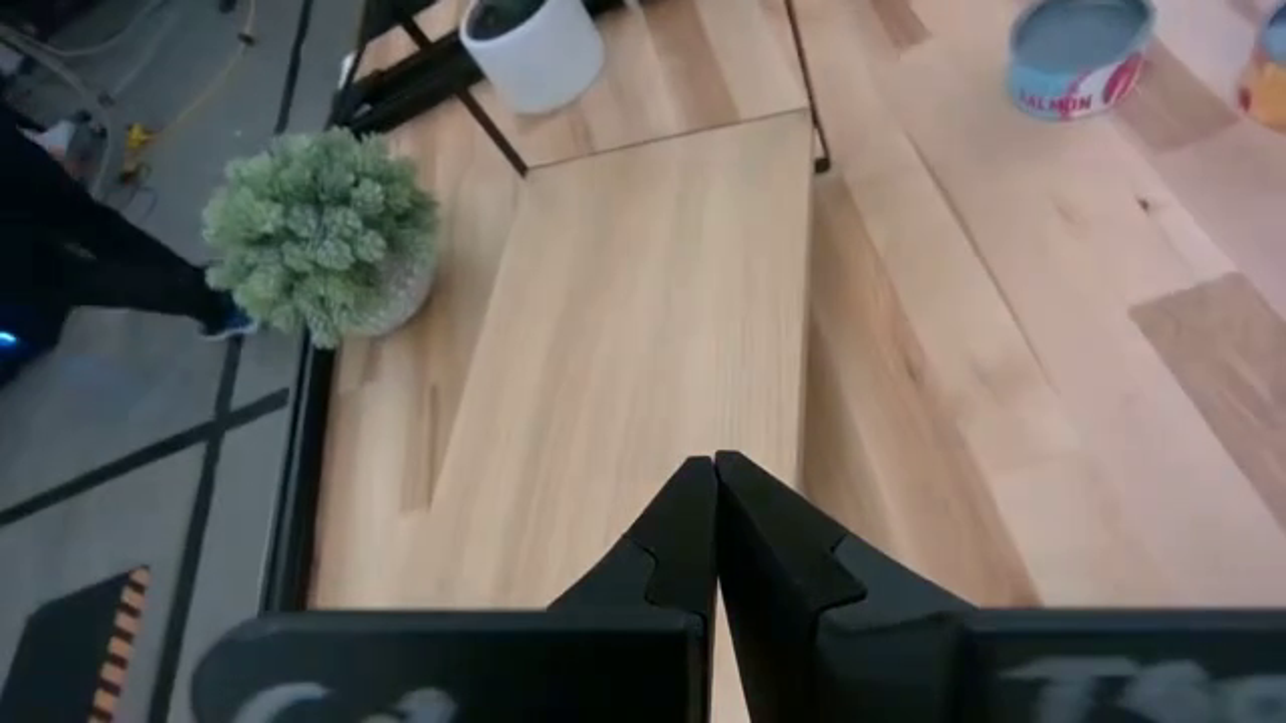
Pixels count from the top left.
If a laser dot intended for the small green plant located at column 318, row 213 fell on the blue-grey-topped can located at column 1078, row 39, would the dot be off to the left or right of where it should be? -> Right.
A vertical partition drawn in the image halfway between the small green plant located at column 318, row 213 and the blue-grey-topped can located at column 1078, row 39 splits the picture in two. Which part holds the blue-grey-topped can located at column 1078, row 39: left or right? -> Right.
